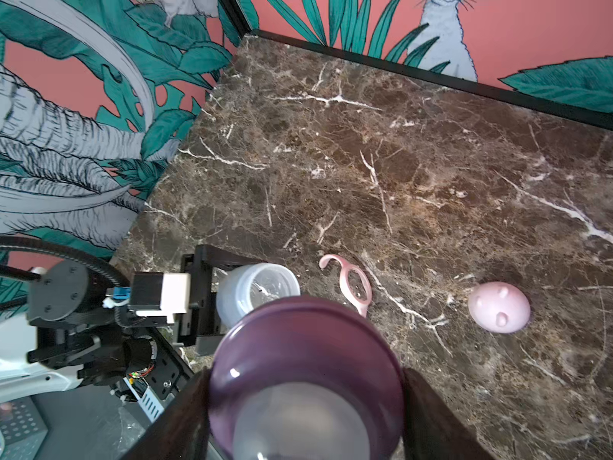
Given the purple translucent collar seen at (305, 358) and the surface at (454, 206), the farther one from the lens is the surface at (454, 206).
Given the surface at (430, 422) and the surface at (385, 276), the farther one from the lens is the surface at (385, 276).
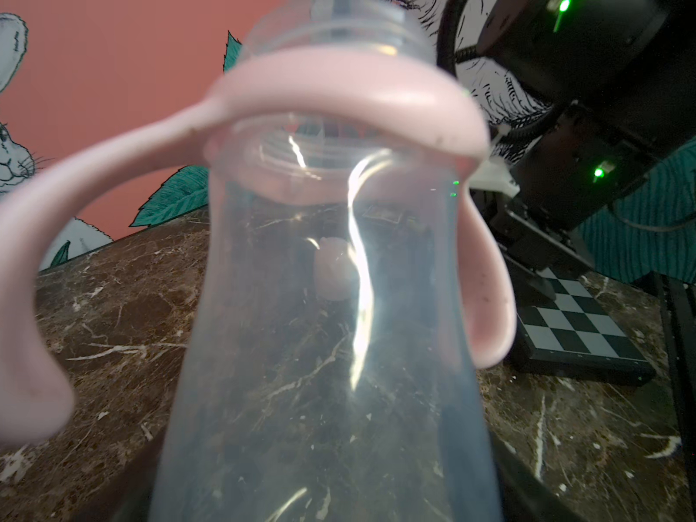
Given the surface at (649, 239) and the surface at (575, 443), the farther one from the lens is the surface at (649, 239).
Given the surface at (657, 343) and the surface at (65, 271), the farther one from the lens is the surface at (657, 343).
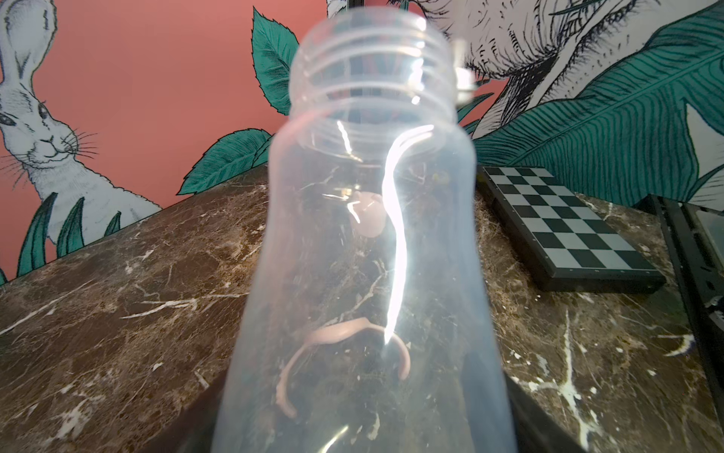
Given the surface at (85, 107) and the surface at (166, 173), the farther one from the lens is the surface at (166, 173).
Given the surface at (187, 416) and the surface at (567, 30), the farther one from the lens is the surface at (567, 30).
